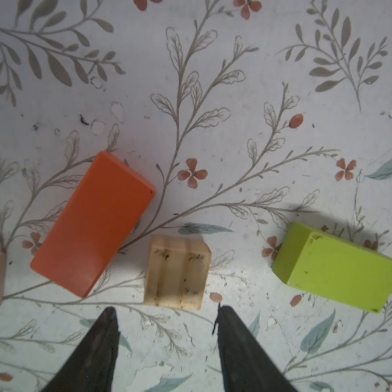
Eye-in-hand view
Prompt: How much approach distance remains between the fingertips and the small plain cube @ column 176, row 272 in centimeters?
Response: 1.9

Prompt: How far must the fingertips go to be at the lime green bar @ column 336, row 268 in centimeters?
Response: 8.9

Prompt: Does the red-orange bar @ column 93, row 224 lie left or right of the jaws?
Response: left

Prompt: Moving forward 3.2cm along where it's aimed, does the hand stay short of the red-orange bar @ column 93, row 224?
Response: no

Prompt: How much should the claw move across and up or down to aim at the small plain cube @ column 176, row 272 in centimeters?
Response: 0.3 to the right; 0.8 up

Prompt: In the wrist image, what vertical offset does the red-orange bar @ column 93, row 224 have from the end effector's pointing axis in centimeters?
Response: 3.2 up

